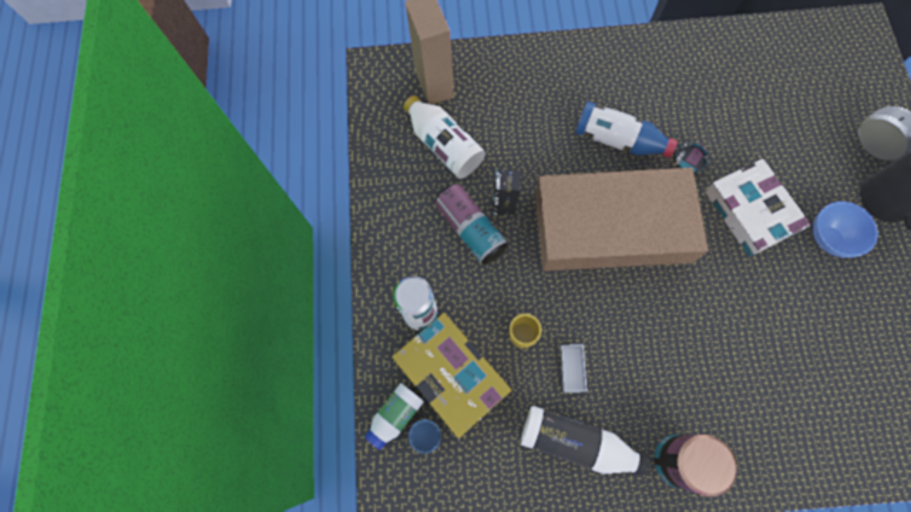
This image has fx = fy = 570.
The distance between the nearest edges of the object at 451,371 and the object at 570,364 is 81mm.
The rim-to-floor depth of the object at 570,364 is 15mm.
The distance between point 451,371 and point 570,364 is 186mm.
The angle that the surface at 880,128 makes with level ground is 90 deg.
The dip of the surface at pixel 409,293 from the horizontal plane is 0 deg.
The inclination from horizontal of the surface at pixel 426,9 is 0 deg.
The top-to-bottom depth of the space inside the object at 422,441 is 21mm.
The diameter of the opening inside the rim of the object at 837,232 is 87mm.
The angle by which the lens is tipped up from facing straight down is 17 deg.
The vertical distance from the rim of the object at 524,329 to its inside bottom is 48mm.
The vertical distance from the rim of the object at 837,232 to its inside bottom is 42mm.
